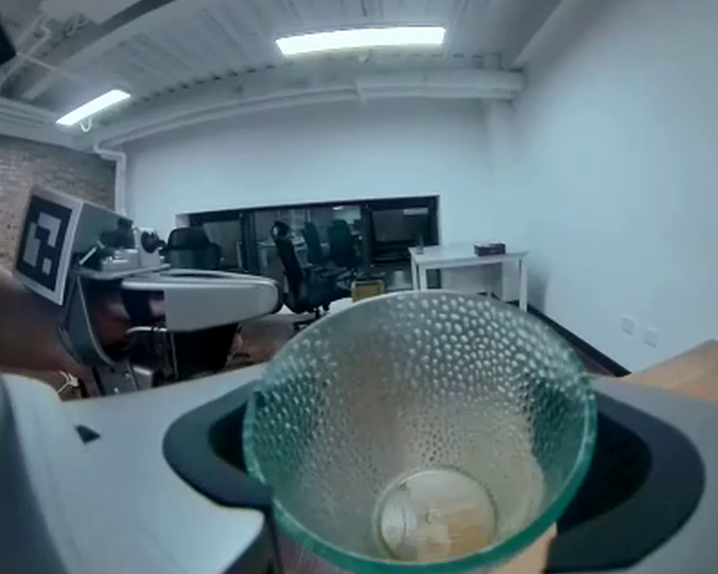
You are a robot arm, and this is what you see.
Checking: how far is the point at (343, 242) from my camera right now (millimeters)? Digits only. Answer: 3518
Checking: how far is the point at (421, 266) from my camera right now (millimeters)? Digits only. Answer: 2135
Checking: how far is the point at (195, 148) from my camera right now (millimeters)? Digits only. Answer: 3201
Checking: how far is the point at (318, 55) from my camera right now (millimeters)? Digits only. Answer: 2335
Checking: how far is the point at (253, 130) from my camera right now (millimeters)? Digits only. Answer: 3030
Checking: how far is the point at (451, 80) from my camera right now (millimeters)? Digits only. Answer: 1922
